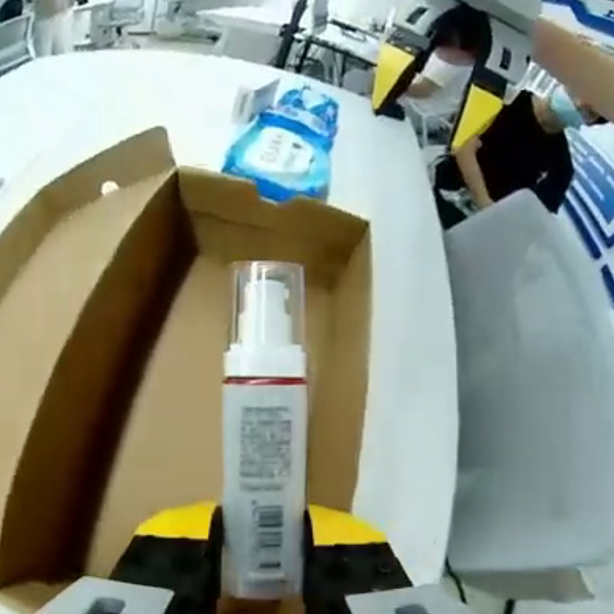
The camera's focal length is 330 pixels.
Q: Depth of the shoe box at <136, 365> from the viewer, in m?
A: Maybe 0.236 metres.
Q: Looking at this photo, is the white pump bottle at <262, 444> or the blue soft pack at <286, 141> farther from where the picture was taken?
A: the blue soft pack
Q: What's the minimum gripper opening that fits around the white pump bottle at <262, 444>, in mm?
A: That'd be about 26 millimetres.
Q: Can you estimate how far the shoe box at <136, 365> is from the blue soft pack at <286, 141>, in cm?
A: 32.4 centimetres or so.
